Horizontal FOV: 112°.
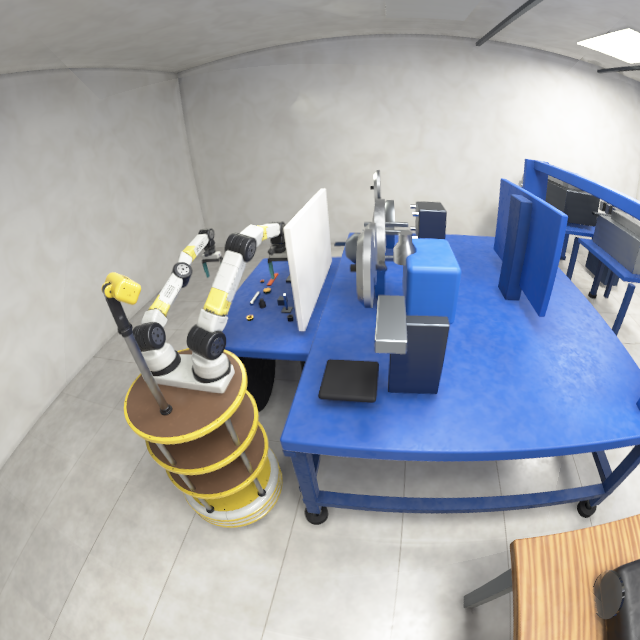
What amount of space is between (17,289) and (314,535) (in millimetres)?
3145

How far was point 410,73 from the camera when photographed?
343.6cm

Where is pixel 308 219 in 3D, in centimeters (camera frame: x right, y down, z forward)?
(-6.2, -53.8, 168.9)

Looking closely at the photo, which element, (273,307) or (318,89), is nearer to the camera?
(273,307)

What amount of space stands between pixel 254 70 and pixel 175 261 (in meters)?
3.150

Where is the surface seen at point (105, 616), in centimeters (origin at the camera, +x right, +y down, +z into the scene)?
(-118.9, 164.3, 97.8)

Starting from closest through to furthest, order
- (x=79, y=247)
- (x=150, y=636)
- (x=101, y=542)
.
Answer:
(x=150, y=636), (x=101, y=542), (x=79, y=247)

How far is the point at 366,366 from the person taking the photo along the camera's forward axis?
4.253 ft

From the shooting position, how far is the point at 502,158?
149.90 inches

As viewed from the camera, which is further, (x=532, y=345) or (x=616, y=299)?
(x=616, y=299)

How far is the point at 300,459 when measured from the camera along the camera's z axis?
121.2 centimetres

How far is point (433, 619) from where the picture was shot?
1.019 metres

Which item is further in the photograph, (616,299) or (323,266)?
(616,299)

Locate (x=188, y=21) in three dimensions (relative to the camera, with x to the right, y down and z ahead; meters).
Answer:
(-1.274, -2.893, 2.031)

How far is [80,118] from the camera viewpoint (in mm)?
2415

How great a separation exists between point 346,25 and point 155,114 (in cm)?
287.2

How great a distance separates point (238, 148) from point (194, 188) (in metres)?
1.049

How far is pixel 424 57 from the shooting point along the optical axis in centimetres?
325.5

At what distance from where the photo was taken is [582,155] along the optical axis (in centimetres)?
337.8

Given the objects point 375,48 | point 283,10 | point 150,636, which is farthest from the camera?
point 375,48

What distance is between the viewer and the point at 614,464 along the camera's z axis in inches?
56.29

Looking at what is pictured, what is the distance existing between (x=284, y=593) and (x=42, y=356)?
9.733 feet

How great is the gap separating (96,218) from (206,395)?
10.124 ft
